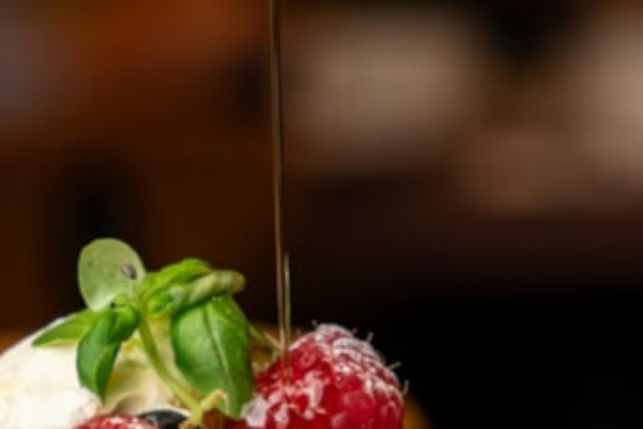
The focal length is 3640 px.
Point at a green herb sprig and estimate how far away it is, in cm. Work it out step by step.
Pixel: (156, 310)
Edge pixels: (82, 291), (250, 367)
Span in pixels = sqrt((250 - 82)**2 + (367 - 291)**2) = 184 px
True span ~ 2.4 cm
Distance from the camera = focal length * true span / span in pixels = 3640 * 2.4 / 184 = 47.5 cm
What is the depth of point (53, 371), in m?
0.49
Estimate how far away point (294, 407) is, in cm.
47.5
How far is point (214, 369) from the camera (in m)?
0.47
